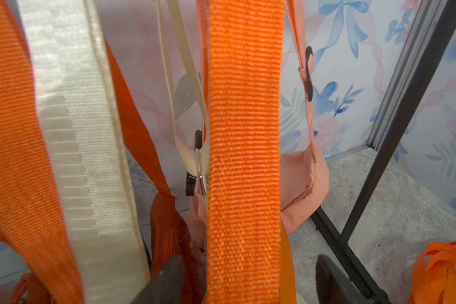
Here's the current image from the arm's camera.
Question: If the robot shifts sideways to the camera's right, does it go toward or away from the orange strap seen at (436, 300)?
Answer: toward

Question: Is the pixel column number of the orange strap seen at (436, 300) lower than that of the image's centre column?
Answer: no

Question: Under the convention that brightness falls off with distance from the lens in a depth image, which object shows up more brightly, the cream strap seen at (76, 108) or the orange strap seen at (436, 300)?
Answer: the cream strap

